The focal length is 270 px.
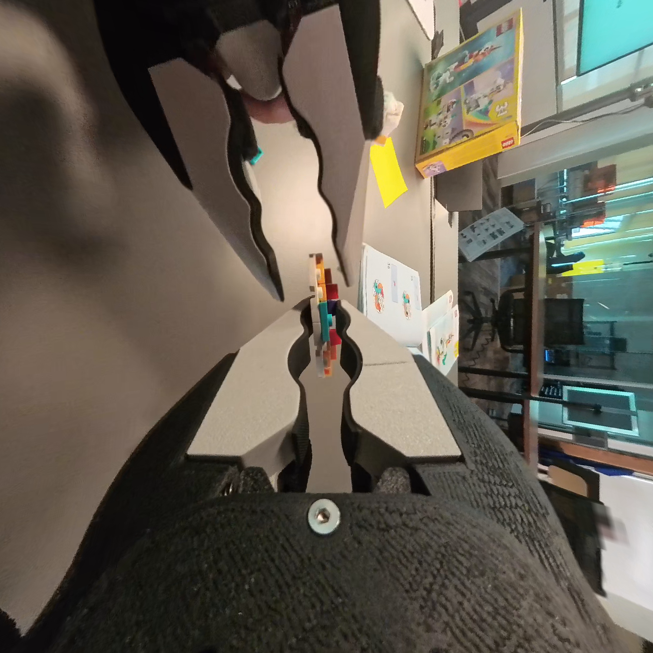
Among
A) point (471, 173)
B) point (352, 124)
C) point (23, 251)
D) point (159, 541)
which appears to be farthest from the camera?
point (471, 173)

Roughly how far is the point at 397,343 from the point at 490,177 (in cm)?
514.1

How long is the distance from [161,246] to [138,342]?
61 millimetres

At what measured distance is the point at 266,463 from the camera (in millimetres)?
68

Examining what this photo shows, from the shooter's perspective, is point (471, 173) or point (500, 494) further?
point (471, 173)

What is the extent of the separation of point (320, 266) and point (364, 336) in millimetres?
44

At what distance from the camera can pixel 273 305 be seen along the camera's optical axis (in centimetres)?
23.8

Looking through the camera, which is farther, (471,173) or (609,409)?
(609,409)

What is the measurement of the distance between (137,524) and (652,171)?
7480 mm

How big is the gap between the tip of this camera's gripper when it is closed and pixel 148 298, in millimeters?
109

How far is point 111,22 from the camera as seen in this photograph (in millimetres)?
95

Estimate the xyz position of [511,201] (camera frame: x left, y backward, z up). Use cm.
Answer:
(-328.3, -486.5, 222.6)

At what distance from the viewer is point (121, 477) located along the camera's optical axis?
0.06 meters

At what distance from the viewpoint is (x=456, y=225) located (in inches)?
25.28

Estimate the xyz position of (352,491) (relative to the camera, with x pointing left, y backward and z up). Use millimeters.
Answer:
(-31, -326, -197)

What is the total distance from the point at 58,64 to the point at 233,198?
0.12 meters

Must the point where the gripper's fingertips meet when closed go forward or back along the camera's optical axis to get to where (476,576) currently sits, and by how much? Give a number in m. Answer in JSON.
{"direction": "back", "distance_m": 0.110}

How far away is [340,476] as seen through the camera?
0.31 m

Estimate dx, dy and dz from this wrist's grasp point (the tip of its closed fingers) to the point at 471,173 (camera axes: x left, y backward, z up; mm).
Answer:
(-307, -427, 310)

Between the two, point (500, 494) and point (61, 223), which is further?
point (61, 223)

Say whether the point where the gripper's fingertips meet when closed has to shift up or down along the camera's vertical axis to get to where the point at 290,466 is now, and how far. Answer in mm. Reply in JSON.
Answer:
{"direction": "down", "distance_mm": 140}

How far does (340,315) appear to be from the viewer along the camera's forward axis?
0.12 m

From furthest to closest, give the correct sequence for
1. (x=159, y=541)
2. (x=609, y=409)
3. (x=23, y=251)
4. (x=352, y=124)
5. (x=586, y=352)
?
(x=586, y=352), (x=609, y=409), (x=23, y=251), (x=352, y=124), (x=159, y=541)

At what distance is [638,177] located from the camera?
15.153ft

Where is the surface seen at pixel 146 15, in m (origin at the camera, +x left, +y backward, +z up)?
(0.062, -0.094, 0.107)

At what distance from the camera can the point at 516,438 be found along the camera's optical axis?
199.2 centimetres
